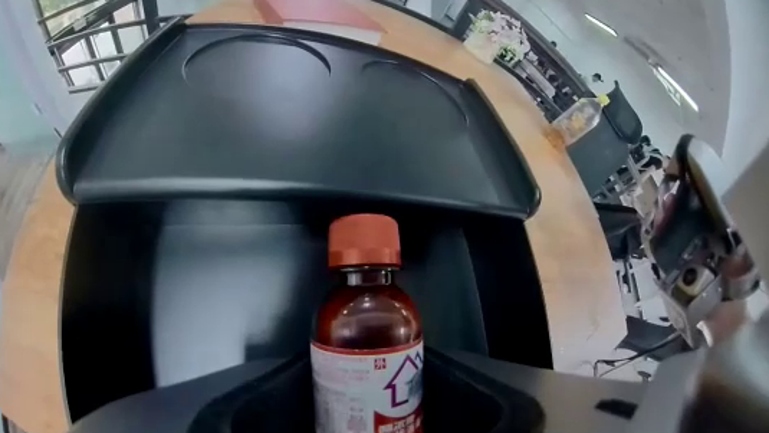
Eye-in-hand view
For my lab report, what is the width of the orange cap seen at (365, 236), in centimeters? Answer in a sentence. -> Edge to edge, the orange cap seen at (365, 236) spans 1.9 centimeters.
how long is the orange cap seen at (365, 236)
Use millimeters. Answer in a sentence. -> The true length of the orange cap seen at (365, 236), not its pixel size, is 27 millimeters.
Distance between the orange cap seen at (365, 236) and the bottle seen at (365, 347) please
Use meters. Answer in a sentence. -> The bottle seen at (365, 347) lies at a distance from the orange cap seen at (365, 236) of about 0.040 meters.
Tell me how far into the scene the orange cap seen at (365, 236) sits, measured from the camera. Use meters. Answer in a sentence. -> In camera coordinates, the orange cap seen at (365, 236) has a depth of 0.080 meters.
